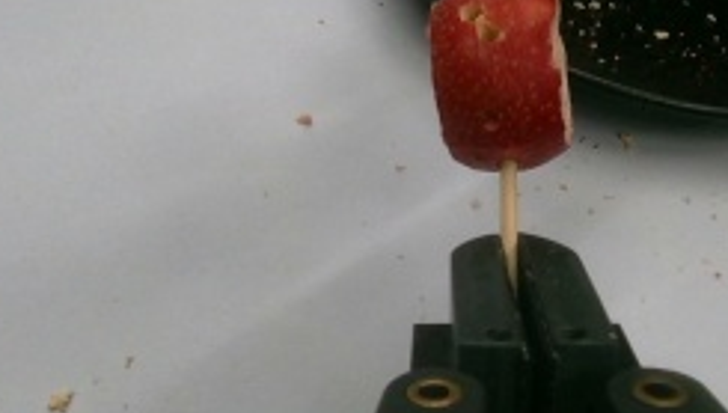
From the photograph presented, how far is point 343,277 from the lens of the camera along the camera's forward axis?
0.160m

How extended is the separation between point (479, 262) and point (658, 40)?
0.508 ft

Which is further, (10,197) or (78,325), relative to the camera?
(10,197)

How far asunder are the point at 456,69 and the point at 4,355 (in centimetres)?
11.8

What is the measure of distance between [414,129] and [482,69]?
11.0cm

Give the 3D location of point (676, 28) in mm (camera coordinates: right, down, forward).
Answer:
(108, -62, 216)

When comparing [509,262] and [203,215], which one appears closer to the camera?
[509,262]

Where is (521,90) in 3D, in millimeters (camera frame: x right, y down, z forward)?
(20, -15, 83)

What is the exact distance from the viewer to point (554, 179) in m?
0.182

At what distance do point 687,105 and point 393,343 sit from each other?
10.4 cm

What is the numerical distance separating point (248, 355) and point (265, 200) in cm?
4.5

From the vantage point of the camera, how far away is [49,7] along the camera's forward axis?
0.223 metres

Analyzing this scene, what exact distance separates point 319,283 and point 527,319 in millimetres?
79

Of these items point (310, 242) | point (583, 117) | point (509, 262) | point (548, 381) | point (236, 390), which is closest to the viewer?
point (548, 381)

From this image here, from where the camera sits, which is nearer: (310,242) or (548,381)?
(548,381)

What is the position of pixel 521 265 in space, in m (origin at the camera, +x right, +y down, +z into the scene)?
(0.024, 0.009, 0.094)

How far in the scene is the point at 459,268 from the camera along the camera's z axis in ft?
0.311

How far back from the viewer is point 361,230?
0.169m

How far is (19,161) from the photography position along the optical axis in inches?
7.13

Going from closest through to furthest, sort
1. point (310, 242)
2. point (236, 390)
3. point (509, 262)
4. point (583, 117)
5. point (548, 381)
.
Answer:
point (548, 381), point (509, 262), point (236, 390), point (310, 242), point (583, 117)

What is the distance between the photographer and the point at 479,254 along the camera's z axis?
98mm

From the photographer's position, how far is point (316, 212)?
0.567 ft

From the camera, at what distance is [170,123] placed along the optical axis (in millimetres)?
192
